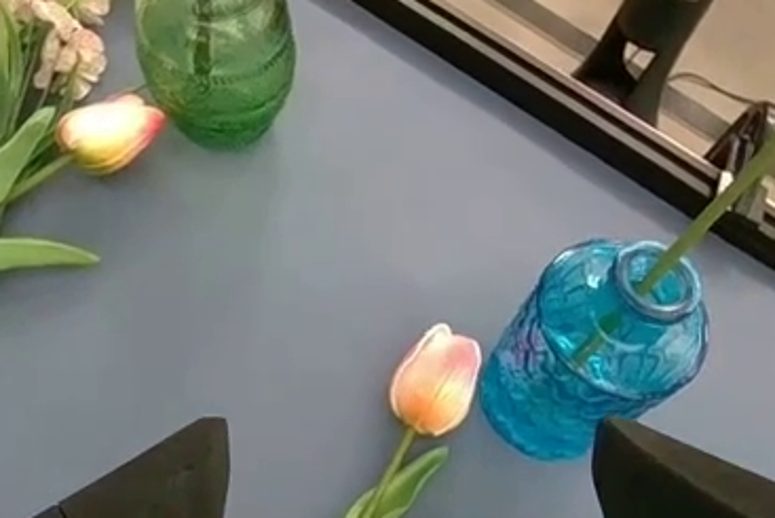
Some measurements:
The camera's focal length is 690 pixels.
the green vase at x=214, y=26 from gripper fingertips (cm) ... 24.2
lateral move to align with the blue vase at x=547, y=394 (cm) ... 5.8 to the right
the blue vase at x=547, y=394 along-axis distance ahead of gripper (cm) ... 13.6
the pink tulip at x=440, y=366 depth along approach from the gripper tips (cm) ... 16.6
